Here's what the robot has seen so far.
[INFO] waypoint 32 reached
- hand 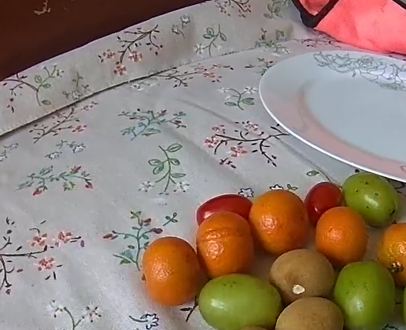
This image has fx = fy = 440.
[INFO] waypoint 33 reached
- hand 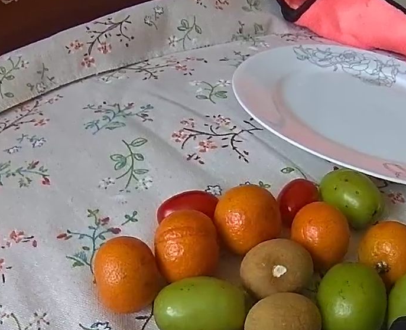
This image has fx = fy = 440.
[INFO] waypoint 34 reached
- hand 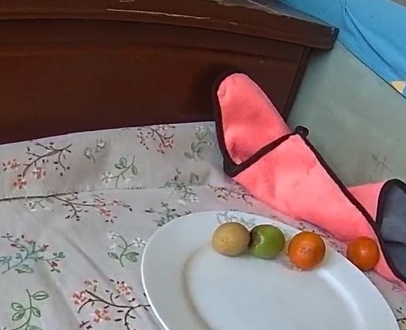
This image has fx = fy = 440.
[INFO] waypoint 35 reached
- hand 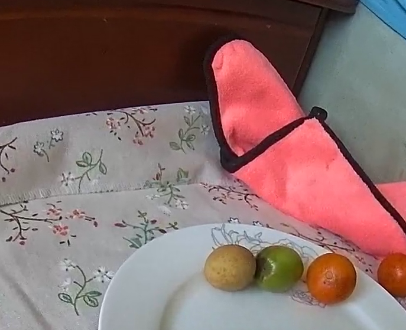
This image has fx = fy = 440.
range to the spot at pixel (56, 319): 20.2 cm
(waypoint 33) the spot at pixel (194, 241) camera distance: 18.0 cm
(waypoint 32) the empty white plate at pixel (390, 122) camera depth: 31.1 cm
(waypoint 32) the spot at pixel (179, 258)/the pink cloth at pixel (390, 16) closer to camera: The spot at pixel (179, 258)
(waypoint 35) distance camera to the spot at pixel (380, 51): 38.6 cm
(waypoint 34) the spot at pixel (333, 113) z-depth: 51.7 cm
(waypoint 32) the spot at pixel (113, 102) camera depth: 36.4 cm
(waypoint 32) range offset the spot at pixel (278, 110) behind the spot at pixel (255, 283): 11.2 cm
